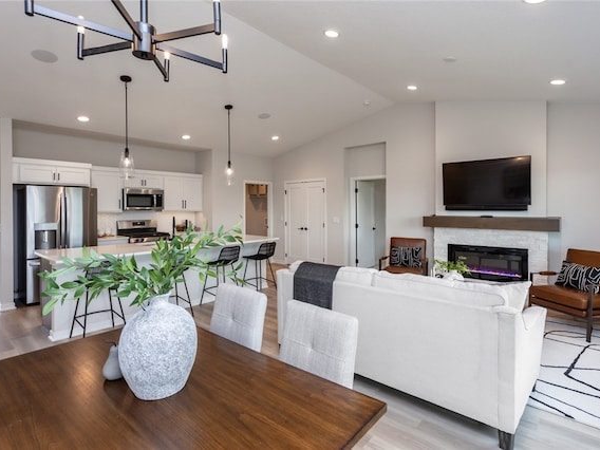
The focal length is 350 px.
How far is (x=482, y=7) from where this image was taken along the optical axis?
273 cm

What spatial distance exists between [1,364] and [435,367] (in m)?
2.30

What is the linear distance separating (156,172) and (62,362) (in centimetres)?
588

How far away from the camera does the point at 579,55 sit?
323cm

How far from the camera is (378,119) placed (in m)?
6.78

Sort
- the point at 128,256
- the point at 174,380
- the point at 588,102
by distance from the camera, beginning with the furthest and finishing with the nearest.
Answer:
the point at 588,102 > the point at 128,256 > the point at 174,380

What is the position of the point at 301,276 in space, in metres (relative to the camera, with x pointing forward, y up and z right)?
(3.11, -0.45, 0.02)

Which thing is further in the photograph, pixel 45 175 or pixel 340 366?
pixel 45 175

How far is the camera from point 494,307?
203 centimetres

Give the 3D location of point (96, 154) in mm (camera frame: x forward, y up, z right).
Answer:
(6493, 1276, -3685)

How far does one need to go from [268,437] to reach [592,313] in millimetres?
4034

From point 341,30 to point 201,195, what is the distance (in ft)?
16.8

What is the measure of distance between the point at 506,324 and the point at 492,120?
4.37 meters

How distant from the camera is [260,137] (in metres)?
7.30

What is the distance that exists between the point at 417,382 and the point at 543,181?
162 inches

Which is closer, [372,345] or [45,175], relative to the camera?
[372,345]

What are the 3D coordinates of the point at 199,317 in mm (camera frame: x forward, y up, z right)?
(4551, -1188, -1292)

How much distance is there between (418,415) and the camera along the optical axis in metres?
2.35

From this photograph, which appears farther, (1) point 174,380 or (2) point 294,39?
(2) point 294,39

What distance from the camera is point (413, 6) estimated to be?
9.49 ft

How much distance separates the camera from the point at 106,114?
17.5ft

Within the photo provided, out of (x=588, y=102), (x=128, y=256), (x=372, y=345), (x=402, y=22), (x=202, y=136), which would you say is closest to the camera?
(x=372, y=345)

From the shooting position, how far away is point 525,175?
16.2 ft
